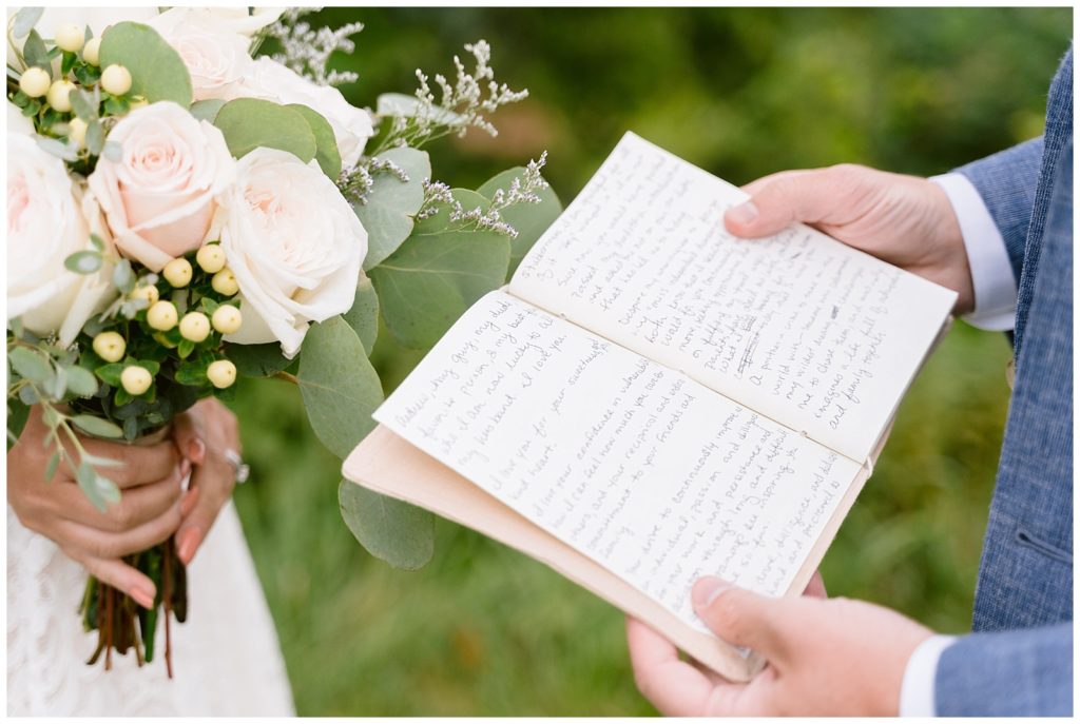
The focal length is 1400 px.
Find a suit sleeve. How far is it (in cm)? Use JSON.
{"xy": [1008, 192], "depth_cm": 74.8}
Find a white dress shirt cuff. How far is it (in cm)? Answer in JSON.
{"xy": [983, 256], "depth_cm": 75.5}
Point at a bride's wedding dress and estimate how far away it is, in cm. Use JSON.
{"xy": [199, 645], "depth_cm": 78.6}
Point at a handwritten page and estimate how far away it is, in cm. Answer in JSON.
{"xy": [618, 453], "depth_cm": 60.4}
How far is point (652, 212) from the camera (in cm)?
68.9
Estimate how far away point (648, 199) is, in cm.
69.3
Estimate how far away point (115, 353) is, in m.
0.540
